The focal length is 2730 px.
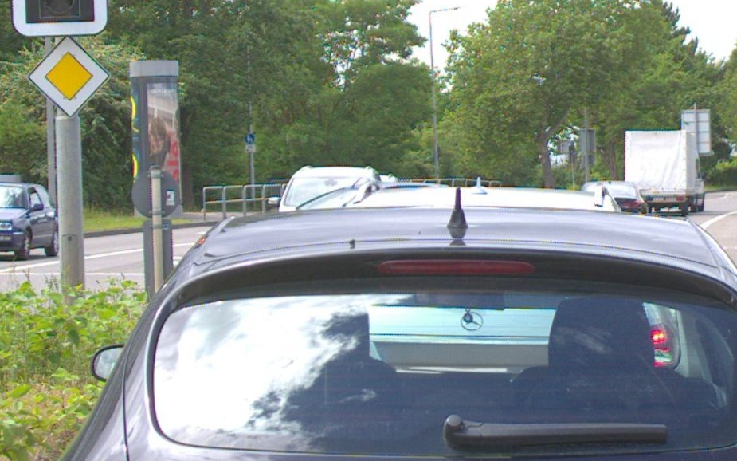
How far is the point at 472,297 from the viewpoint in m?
5.22

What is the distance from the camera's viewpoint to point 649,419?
5.41 meters

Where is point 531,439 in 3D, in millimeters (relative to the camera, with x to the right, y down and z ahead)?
(323, 413, 5426)

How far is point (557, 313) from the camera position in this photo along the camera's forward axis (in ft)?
16.7

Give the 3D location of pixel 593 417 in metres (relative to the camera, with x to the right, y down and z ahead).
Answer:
(0.45, 0.37, 5.41)

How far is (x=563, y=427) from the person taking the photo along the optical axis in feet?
18.5

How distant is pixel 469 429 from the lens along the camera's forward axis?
5.47m

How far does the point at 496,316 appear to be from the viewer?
514cm

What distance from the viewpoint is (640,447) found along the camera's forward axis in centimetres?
510

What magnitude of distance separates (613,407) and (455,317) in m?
0.44

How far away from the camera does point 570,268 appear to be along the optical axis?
537 cm

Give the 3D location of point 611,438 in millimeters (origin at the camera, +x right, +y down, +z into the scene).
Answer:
(485, 413, 5443)

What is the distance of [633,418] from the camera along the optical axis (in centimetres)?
536
